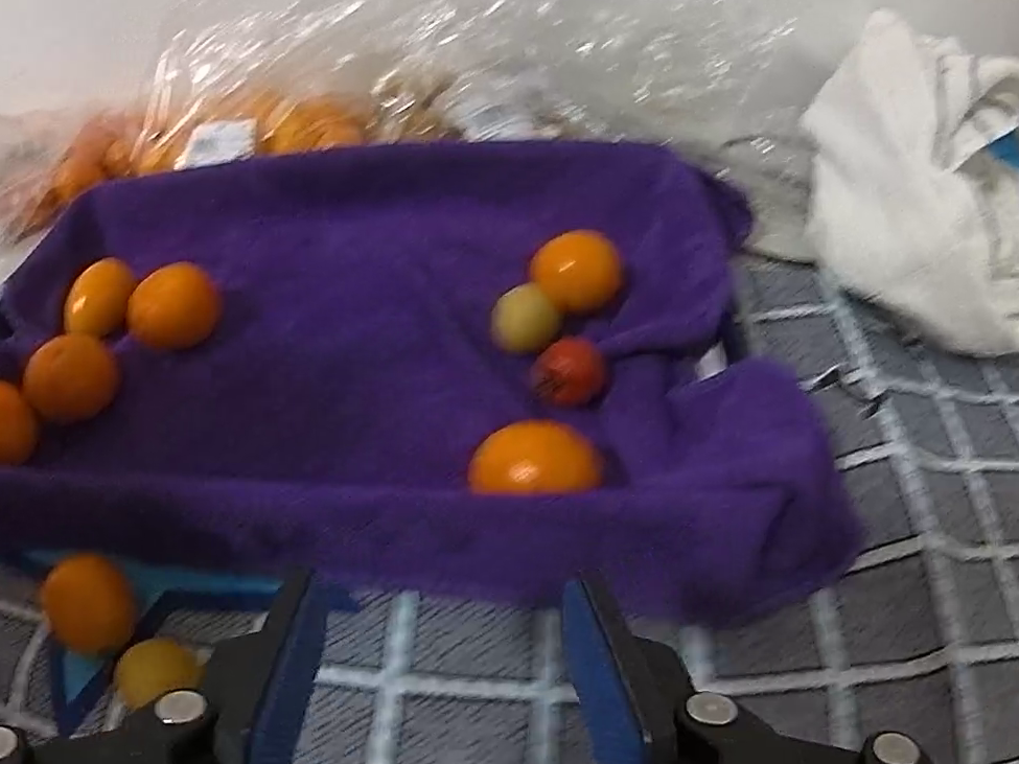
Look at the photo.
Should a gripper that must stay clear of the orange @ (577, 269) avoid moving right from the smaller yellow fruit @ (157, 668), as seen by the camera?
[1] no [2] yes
[2]
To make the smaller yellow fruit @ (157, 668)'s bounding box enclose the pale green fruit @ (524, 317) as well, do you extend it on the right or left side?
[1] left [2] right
[2]
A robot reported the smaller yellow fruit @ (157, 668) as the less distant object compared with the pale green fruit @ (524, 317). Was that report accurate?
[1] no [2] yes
[2]
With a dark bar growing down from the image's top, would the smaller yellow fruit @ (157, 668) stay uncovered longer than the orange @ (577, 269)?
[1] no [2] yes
[2]
